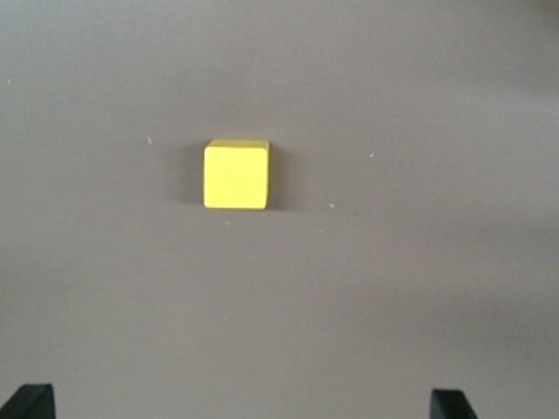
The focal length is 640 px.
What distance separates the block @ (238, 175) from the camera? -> 19.6 in
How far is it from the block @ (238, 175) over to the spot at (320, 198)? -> 3.6 in
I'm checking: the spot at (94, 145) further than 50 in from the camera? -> No
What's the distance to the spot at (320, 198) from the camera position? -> 21.9 in
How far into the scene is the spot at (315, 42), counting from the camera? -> 20.7 in
